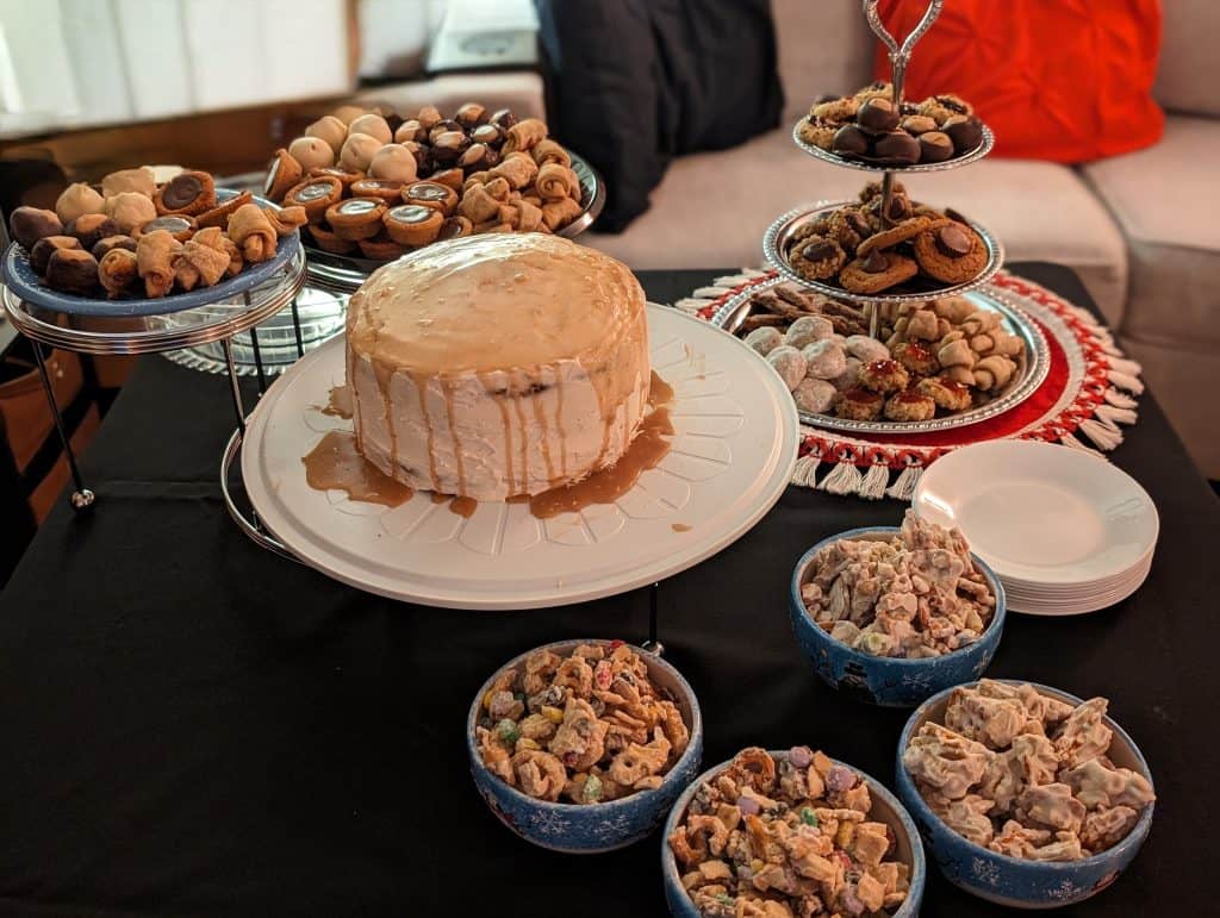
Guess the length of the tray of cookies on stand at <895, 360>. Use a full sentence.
The overall length of the tray of cookies on stand at <895, 360> works out to 28 centimeters.
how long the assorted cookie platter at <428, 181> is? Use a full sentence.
Along its longest axis, the assorted cookie platter at <428, 181> measures 27 centimeters.
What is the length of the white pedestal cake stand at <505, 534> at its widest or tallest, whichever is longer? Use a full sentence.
The overall length of the white pedestal cake stand at <505, 534> works out to 36 centimeters.
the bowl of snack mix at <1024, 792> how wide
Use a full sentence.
The breadth of the bowl of snack mix at <1024, 792> is about 16 centimeters.
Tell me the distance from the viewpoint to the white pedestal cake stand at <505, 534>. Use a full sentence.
The white pedestal cake stand at <505, 534> appears at a camera distance of 116 centimeters.
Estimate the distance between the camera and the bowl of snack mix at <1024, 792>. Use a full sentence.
The distance between the lens and the bowl of snack mix at <1024, 792> is 108 centimeters.
